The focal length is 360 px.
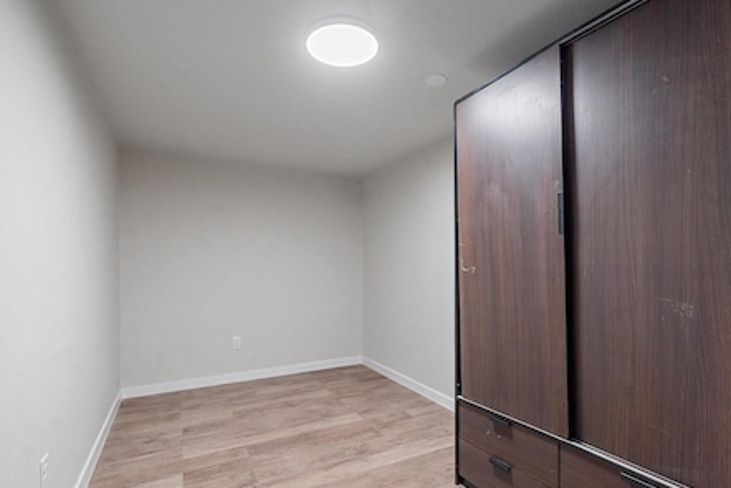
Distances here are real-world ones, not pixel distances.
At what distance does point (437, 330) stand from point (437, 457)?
45.6 inches

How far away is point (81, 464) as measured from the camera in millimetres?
1914

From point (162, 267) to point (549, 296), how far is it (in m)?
3.47

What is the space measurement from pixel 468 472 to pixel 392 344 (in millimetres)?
2019

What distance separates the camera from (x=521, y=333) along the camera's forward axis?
159cm

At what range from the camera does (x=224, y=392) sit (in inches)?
138

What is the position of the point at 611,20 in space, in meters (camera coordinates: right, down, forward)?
(0.90, -0.80, 1.36)

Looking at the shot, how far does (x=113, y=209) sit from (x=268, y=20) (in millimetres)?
2305

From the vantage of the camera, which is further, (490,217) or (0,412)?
(490,217)

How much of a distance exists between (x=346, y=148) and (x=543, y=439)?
109 inches

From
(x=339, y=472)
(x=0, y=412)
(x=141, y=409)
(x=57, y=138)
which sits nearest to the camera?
(x=0, y=412)

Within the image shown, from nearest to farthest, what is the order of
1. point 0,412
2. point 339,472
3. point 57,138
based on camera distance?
1. point 0,412
2. point 57,138
3. point 339,472

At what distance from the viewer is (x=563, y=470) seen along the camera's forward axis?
139cm

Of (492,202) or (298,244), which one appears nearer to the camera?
(492,202)

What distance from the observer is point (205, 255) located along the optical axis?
381 centimetres

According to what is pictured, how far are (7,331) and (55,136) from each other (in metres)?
0.93

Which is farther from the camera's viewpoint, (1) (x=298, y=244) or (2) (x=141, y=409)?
(1) (x=298, y=244)

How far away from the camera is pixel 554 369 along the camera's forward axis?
144 centimetres

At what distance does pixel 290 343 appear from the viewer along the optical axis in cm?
412

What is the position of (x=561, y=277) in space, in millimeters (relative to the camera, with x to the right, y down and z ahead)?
(803, 144, 1438)

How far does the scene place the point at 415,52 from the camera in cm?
195

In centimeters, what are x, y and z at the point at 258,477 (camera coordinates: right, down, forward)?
(-61, 137, 204)

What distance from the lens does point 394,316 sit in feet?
12.6
